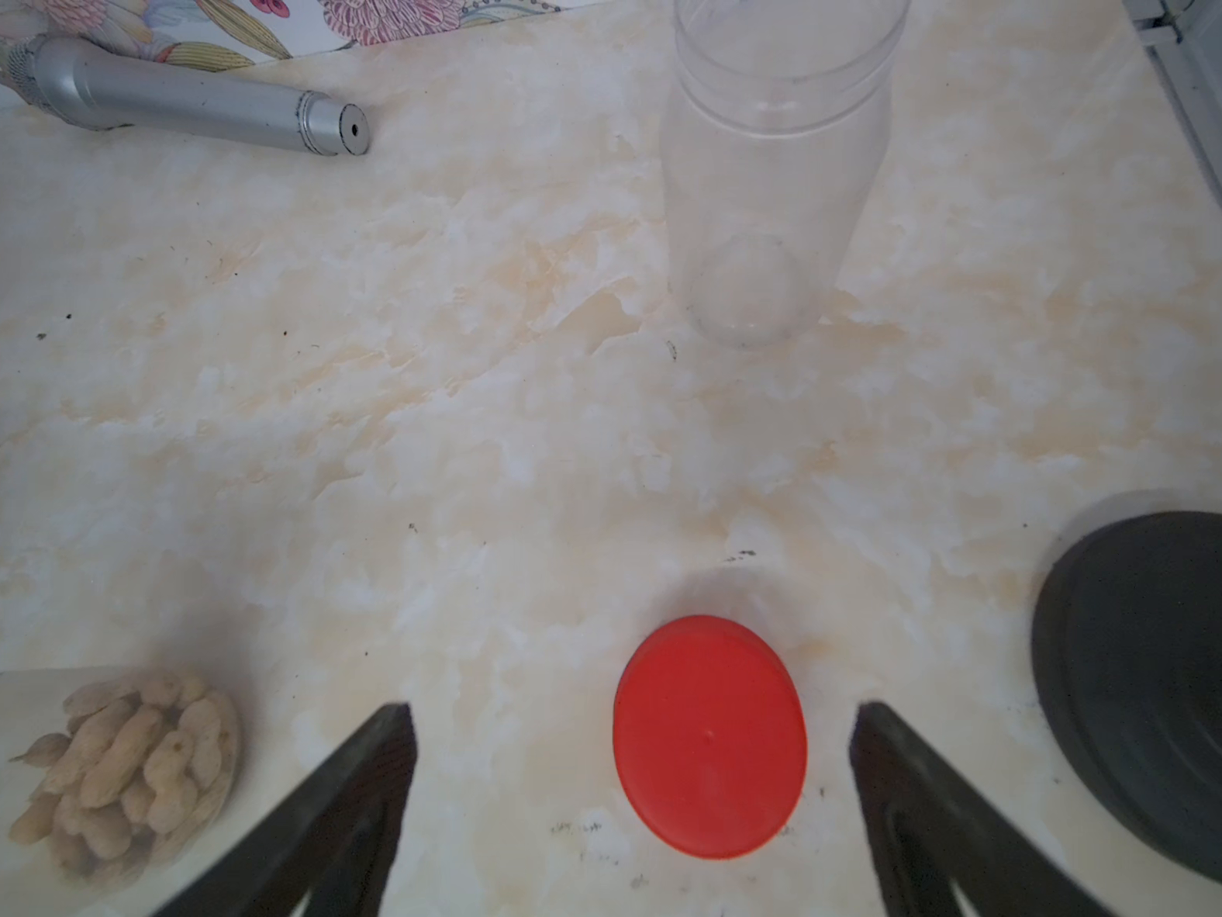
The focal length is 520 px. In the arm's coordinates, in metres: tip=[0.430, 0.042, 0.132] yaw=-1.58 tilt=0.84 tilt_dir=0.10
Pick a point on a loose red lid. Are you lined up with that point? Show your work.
Loose red lid: at (709, 738)
Spot straight below the gripper: (667, 704)
Gap right in the image ~ 0.014 m
Gap up in the image ~ -0.010 m
Image right, in the arm's axes = (cos(yaw), sin(yaw)) = (cos(-1.58), sin(-1.58)) = (-0.009, -1.000)
Image up, in the arm's axes = (-sin(yaw), cos(yaw)) = (1.000, -0.009)
Move = gap right * image right + gap up * image up = 0.014 * (-0.009, -1.000) + (-0.010) * (1.000, -0.009) = (-0.010, -0.014) m
Goal = tip + move = (0.430, 0.042) + (-0.010, -0.014) = (0.420, 0.028) m
Distance to move = sqrt((-0.010)**2 + (-0.014)**2) = 0.017 m
Lined up (within 0.02 m)? 0.017 < 0.02, so yes
